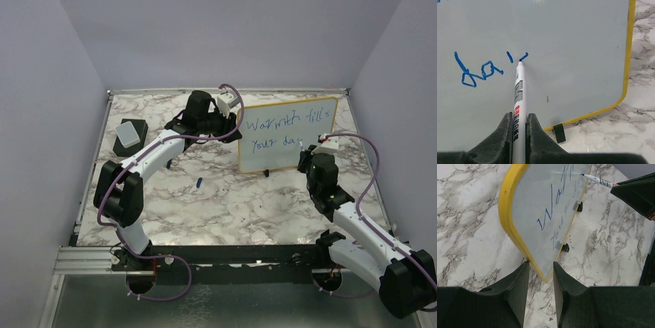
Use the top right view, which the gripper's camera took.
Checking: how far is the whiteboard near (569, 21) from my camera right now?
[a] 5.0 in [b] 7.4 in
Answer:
[b]
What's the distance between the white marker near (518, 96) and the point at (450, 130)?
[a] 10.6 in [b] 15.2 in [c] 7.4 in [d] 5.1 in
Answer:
[d]
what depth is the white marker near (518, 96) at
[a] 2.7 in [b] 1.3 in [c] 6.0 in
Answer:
[c]
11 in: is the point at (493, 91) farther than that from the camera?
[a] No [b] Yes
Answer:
[a]
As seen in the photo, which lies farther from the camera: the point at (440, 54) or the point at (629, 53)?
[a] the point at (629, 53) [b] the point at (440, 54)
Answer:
[a]
